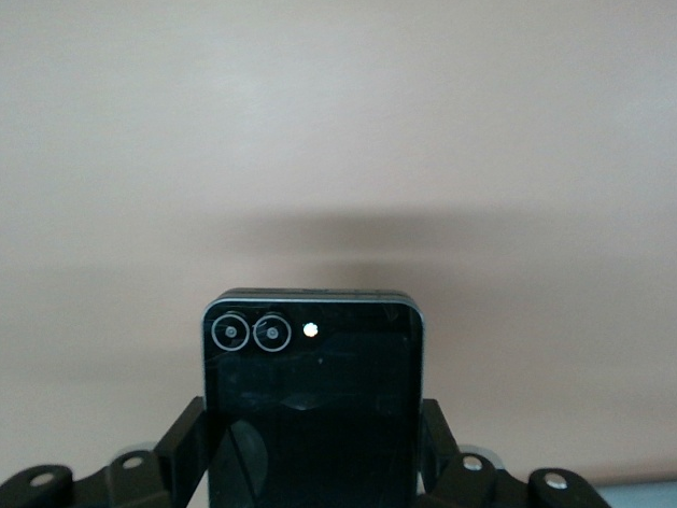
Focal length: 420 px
Q: Identify whichever of the surface at (90, 55) and the black flip phone located at (312, 403) lies farther from the camera.
A: The surface at (90, 55).
Q: Report the point-to-point distance between the black flip phone located at (312, 403) and the surface at (59, 141). Measure in mm.
A: Roughly 264 millimeters.
Q: What's the depth to the surface at (653, 435)? Measure in mm.
A: Roughly 353 millimeters.
